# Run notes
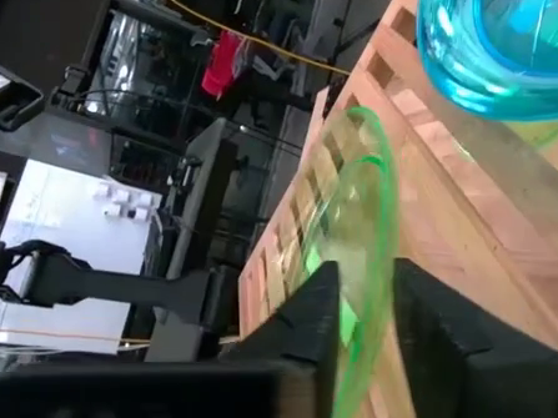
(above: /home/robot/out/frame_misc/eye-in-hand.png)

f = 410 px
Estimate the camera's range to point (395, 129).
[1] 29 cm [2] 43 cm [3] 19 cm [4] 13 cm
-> [3]
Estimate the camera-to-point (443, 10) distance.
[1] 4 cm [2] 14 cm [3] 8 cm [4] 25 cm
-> [2]
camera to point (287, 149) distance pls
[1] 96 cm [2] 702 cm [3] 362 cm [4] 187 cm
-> [3]
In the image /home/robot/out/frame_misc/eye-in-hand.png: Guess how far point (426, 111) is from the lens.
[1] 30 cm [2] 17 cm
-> [2]
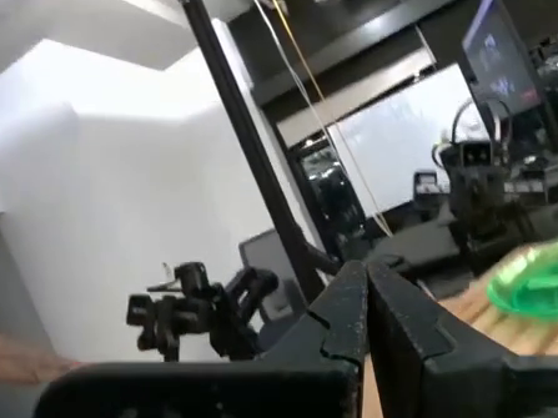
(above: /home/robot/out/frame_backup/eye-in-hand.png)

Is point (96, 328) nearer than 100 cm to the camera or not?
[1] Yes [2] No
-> [2]
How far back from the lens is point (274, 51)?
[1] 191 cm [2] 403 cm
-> [2]
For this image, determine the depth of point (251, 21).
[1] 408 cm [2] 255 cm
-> [1]
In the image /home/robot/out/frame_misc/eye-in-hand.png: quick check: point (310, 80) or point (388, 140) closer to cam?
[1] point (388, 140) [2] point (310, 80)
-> [1]
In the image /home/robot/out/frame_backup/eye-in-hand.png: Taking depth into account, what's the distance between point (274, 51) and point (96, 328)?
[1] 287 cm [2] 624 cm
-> [1]
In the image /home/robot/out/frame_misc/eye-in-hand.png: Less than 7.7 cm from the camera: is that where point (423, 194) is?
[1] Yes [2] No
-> [2]
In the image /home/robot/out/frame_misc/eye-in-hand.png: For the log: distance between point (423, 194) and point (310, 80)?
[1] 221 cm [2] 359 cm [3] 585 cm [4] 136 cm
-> [2]
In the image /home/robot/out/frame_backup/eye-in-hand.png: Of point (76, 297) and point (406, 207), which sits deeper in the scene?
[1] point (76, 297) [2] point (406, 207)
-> [2]
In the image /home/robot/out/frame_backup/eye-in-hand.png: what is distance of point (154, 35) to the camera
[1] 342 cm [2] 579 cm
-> [1]
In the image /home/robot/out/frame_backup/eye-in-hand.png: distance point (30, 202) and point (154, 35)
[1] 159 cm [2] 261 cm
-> [1]
